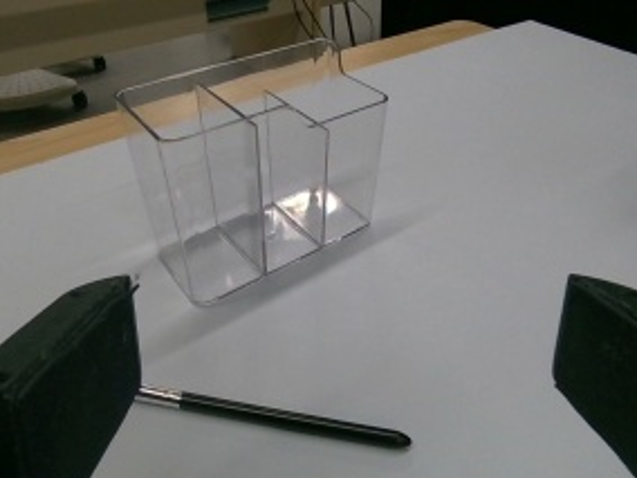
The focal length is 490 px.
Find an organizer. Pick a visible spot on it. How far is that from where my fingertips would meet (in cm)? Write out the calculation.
Where the fingertips would meet: at (338, 301), depth ≈ 11.4 cm
Organizer: at (254, 135), depth ≈ 21.7 cm
Forward = object depth - fingertip depth = 21.7 - 11.4 = 10.3 cm
Right of the fingertips ≈ -2.9 cm
Down from the fingertips ≈ -6.7 cm
Distance = √(forward² + right² + down²) = √(10.3² + (-2.9)² + (-6.7)²) = 12.6 cm
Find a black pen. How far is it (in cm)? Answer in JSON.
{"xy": [283, 420], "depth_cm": 21.3}
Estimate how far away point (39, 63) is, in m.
1.260
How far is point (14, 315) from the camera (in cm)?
26.2
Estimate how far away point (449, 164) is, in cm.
37.0
